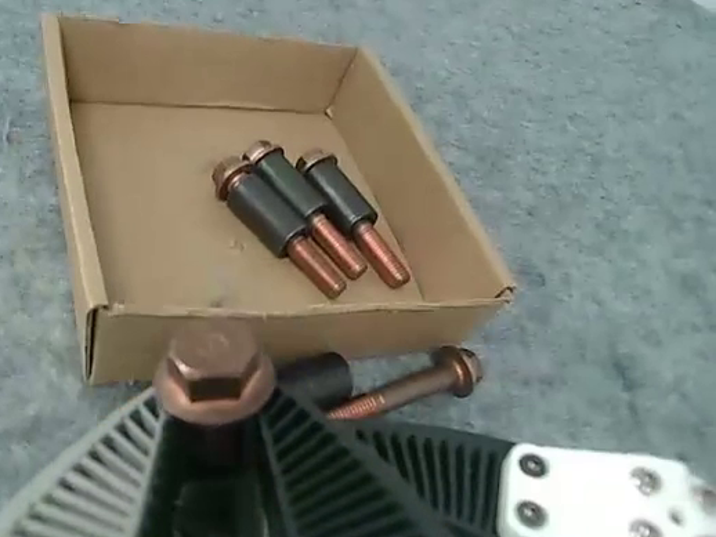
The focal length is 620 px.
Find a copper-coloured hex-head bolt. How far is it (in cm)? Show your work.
Position in the image: (351, 211)
Edge pixels: (308, 152), (404, 284)
Size in the image = √((404 - 308)² + (284 - 152)²) = 163 px
Actual size ≈ 7.5 cm
Distance = focal length · actual size / size in the image = 620 · 7.5 / 163 = 28.5 cm
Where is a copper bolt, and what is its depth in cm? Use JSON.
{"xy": [456, 373], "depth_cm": 23.9}
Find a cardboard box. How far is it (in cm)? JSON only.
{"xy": [152, 104], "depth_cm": 30.5}
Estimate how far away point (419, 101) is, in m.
0.380
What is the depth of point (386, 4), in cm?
45.5
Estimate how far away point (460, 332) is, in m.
0.244
